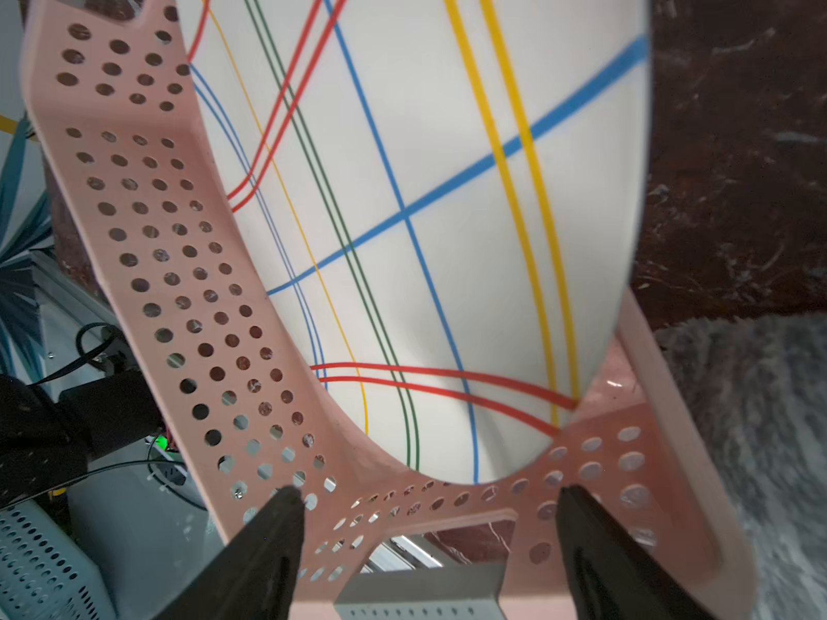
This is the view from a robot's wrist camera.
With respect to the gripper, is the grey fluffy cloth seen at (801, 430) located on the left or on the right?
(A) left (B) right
B
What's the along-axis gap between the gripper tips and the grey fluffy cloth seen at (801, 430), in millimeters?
6 millimeters
